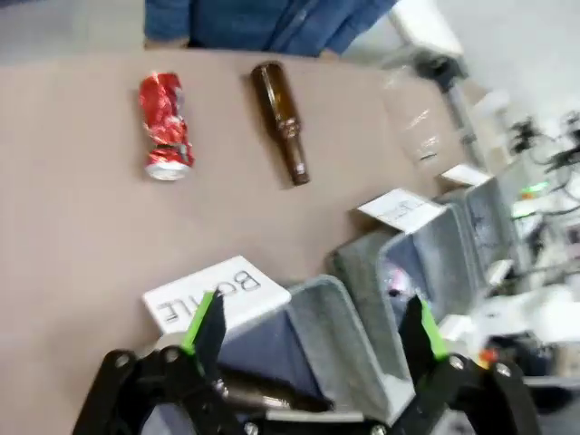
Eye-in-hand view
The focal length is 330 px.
Operator: What depth would a depth sensor at the camera report for the point at column 513, row 17?
A. 226.2 centimetres B. 431.9 centimetres
Robot: A.
Operator: Does the gap between the lens and the point at column 263, row 218 exceed 30 centimetres?
A. No B. Yes
Robot: B.
Operator: In this photo, does the point at column 216, row 126 lie less than 20 centimetres from the point the shot was taken from?
A. No B. Yes
Robot: A.
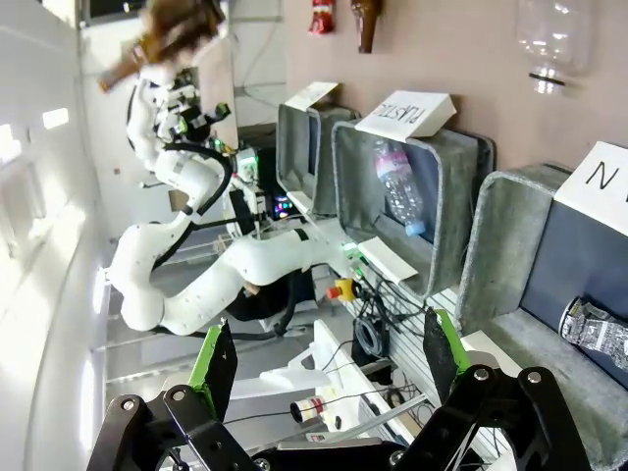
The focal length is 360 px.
Operator: What depth would a depth sensor at the camera report for the point at column 370, row 89?
A. 64.4 centimetres B. 26.3 centimetres C. 100.9 centimetres D. 41.1 centimetres
Robot: A.
Operator: Does the gap between the lens and the point at column 262, row 61 exceed 600 centimetres?
A. No B. Yes
Robot: A.
Operator: In this photo, does the point at column 40, row 185 lie less than 200 centimetres from the point the shot was taken from?
A. No B. Yes
Robot: A.
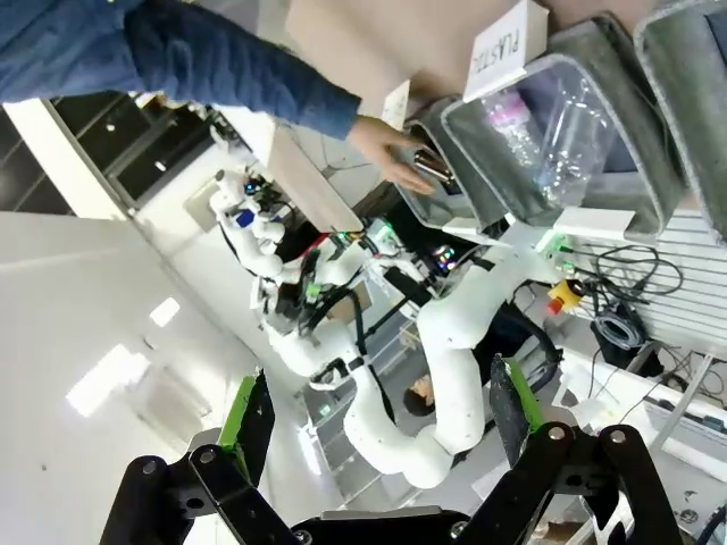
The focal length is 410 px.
Operator: What depth would a depth sensor at the camera report for the point at column 173, row 120?
A. 482.3 centimetres B. 1177.7 centimetres C. 753.7 centimetres
Robot: A.
Operator: Does the gap between the lens and the point at column 320, row 192 exceed 300 centimetres?
A. No B. Yes
Robot: A.
Operator: In this photo, does the point at column 521, row 251 lie less than 70 centimetres from the point the shot was taken from?
A. Yes B. No
Robot: B.
